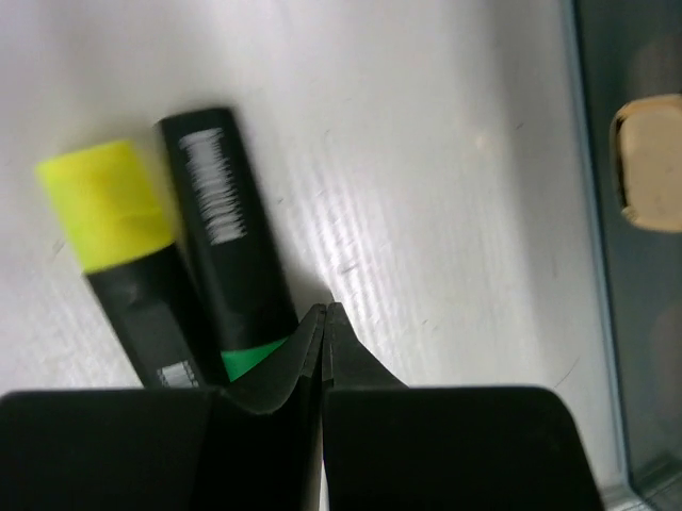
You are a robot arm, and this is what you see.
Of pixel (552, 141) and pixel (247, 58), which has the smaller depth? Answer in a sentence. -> Measured from the camera, the closer of pixel (552, 141) and pixel (247, 58) is pixel (247, 58).
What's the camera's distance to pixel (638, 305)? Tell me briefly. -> The camera's distance to pixel (638, 305) comes out to 160 mm.
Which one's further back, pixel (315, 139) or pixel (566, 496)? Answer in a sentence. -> Comparing how far pixel (315, 139) and pixel (566, 496) are from the camera, the farther is pixel (315, 139).
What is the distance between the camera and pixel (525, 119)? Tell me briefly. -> The distance from the camera to pixel (525, 119) is 154 mm.
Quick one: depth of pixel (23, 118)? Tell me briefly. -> Along the camera's viewing axis, pixel (23, 118) is 118 mm out.
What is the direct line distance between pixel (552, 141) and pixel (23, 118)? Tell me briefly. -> The distance of pixel (552, 141) from pixel (23, 118) is about 175 mm.
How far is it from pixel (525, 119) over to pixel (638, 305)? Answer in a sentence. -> The vector from pixel (525, 119) to pixel (638, 305) has a length of 84 mm.
